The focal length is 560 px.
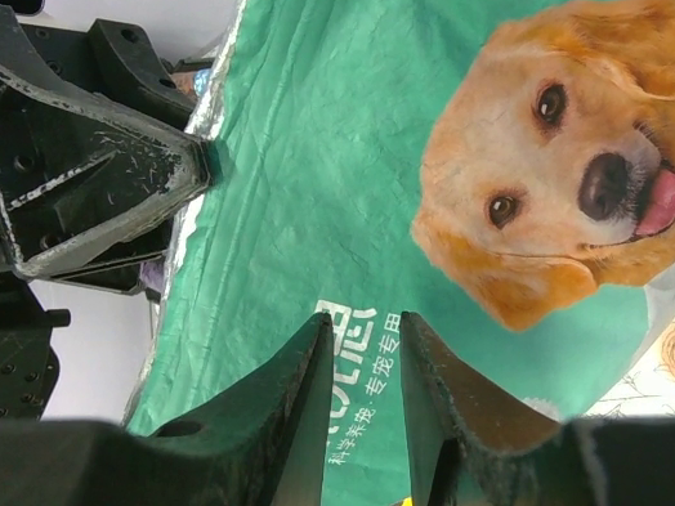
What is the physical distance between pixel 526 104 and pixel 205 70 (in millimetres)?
603

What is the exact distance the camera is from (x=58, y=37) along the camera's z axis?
0.752 ft

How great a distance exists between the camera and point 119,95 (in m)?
0.23

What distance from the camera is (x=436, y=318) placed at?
187 mm

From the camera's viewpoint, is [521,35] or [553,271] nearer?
[521,35]

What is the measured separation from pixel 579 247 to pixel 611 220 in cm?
1.4

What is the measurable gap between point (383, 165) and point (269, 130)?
1.40 inches

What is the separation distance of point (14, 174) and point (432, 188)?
0.455ft

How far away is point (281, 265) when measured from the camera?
0.569ft

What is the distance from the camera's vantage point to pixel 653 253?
197 mm

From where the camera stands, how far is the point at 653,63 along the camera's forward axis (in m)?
0.17

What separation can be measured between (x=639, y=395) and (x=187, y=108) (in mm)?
365

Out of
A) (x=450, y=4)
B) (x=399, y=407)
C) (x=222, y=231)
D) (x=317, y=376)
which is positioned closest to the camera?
(x=317, y=376)

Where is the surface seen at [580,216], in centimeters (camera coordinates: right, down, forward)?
(8.3, -1.2, 18.6)

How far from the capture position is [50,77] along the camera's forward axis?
0.618 ft

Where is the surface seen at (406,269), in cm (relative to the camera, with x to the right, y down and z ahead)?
(2.3, 0.5, 18.1)

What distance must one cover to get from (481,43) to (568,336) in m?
0.11

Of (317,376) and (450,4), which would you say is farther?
(450,4)

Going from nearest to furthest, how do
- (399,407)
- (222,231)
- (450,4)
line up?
(450,4), (222,231), (399,407)

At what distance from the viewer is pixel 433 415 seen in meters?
0.08

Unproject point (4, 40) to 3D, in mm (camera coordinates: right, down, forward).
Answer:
(-114, -73, 196)

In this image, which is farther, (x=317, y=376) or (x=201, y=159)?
(x=201, y=159)

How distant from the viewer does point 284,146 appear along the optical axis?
0.17 meters
